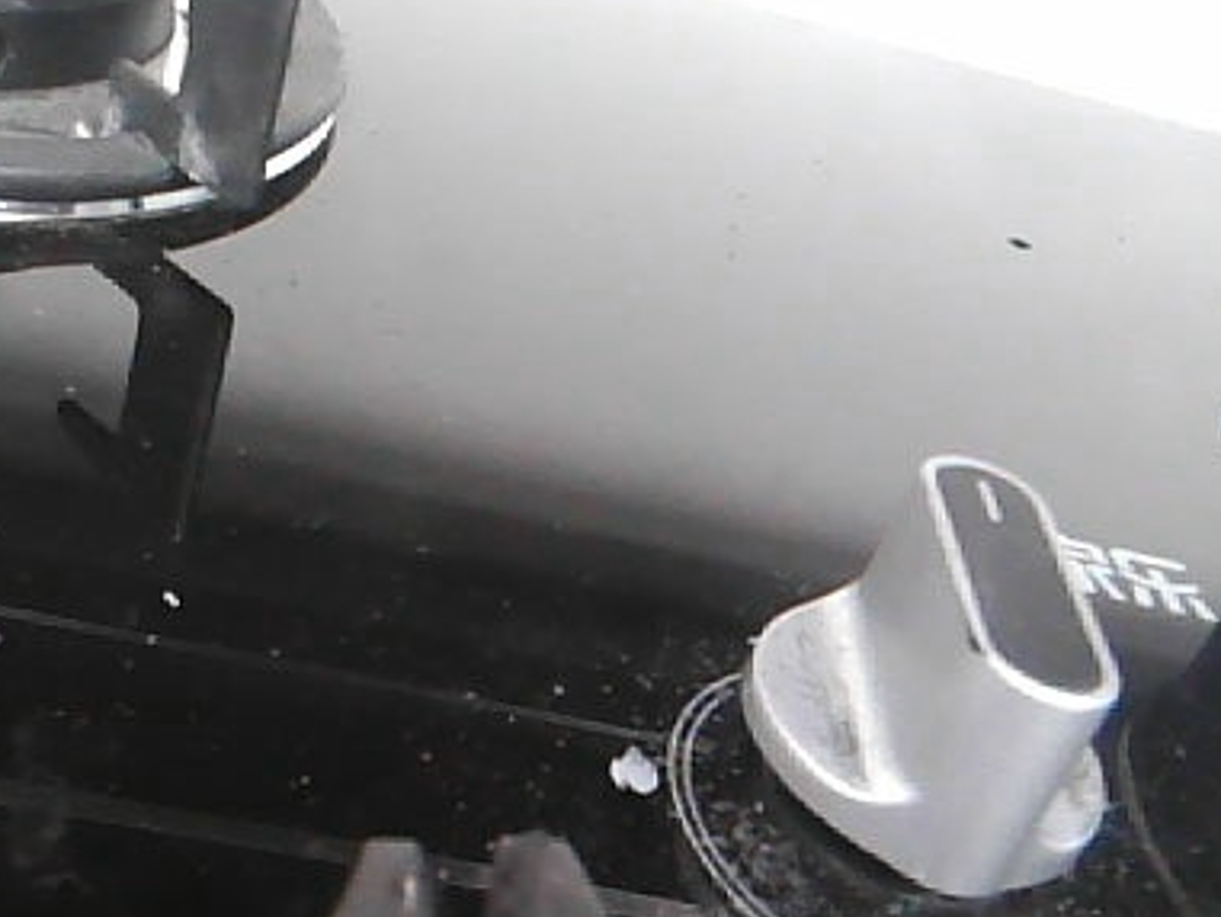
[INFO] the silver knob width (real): 4 cm
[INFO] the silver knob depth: 16 cm
